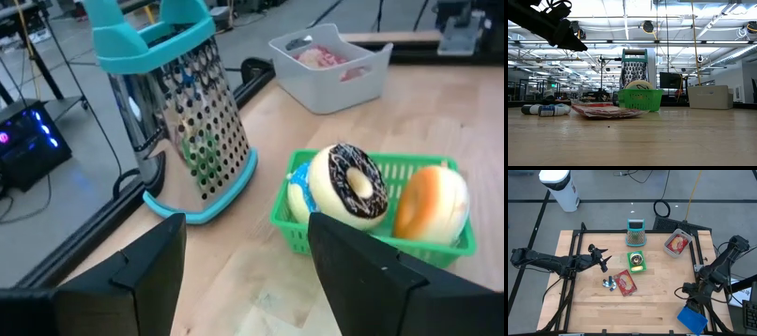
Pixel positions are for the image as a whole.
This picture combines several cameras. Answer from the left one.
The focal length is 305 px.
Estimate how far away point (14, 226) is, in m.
1.803
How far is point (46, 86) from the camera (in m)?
3.285
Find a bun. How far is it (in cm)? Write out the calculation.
Position in the image: (432, 202)
Edges: (401, 196), (468, 211)
Apparent size = sqrt((468 - 401)**2 + (211 - 196)**2) = 69 px
Actual size ~ 5.3 cm
Distance from the camera = focal length * actual size / apparent size = 305 * 5.3 / 69 = 23.4 cm
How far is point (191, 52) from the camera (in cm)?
28.7
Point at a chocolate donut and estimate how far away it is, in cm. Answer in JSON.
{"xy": [349, 184], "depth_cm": 26.4}
